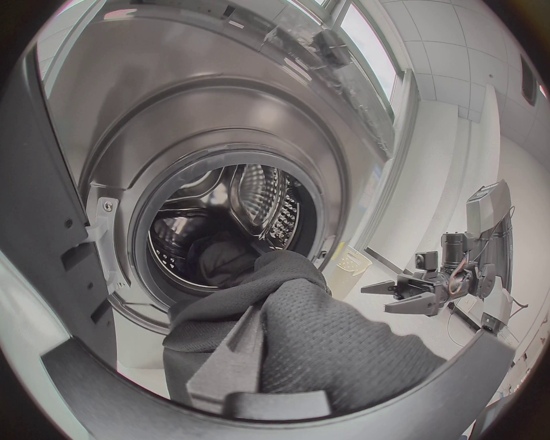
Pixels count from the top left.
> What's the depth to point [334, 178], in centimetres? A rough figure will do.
24 cm.
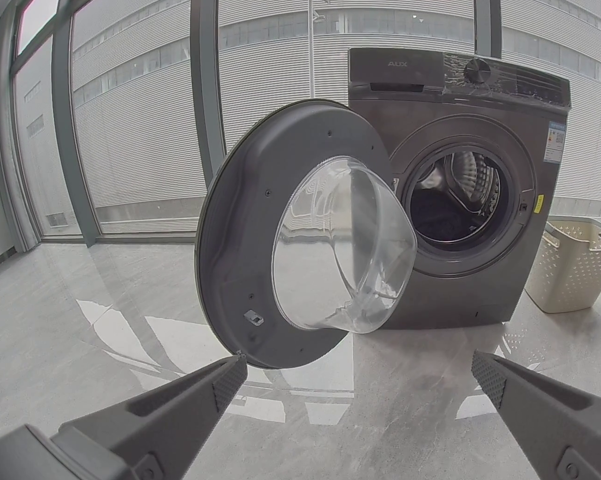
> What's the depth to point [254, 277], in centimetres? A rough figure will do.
28 cm.
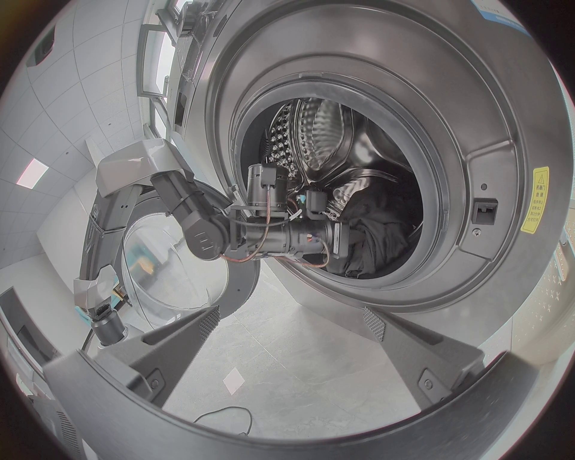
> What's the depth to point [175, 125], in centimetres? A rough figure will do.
28 cm.
